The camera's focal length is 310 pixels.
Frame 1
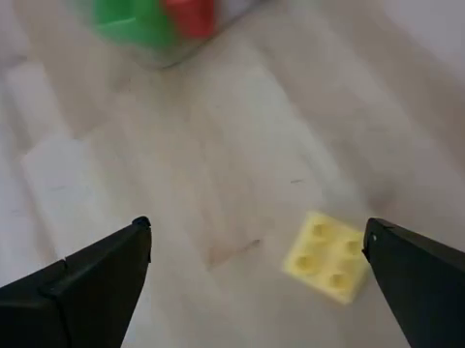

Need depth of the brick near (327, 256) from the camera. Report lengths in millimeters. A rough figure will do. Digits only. 153
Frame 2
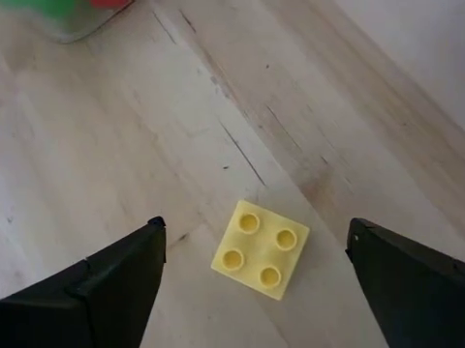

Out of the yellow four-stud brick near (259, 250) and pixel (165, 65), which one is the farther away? pixel (165, 65)
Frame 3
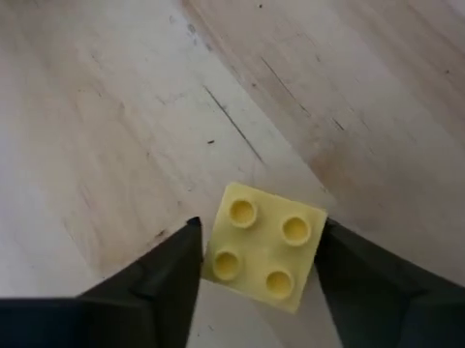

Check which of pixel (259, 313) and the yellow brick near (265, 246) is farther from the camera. pixel (259, 313)
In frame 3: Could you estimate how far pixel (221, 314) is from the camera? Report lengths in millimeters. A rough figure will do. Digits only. 111
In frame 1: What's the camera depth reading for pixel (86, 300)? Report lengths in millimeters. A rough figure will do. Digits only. 67
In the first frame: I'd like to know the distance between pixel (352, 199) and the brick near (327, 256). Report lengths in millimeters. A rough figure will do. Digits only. 32
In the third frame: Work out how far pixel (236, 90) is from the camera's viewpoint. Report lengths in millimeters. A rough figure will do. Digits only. 117
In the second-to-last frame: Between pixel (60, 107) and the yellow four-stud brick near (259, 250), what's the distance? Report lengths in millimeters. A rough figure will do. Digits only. 130
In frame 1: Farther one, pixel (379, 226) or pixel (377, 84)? pixel (377, 84)
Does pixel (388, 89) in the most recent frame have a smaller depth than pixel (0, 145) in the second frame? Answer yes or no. yes
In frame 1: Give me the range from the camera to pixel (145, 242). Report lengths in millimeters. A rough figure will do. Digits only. 101
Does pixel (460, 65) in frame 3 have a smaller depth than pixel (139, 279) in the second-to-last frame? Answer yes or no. no
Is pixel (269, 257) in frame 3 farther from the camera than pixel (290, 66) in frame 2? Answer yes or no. no
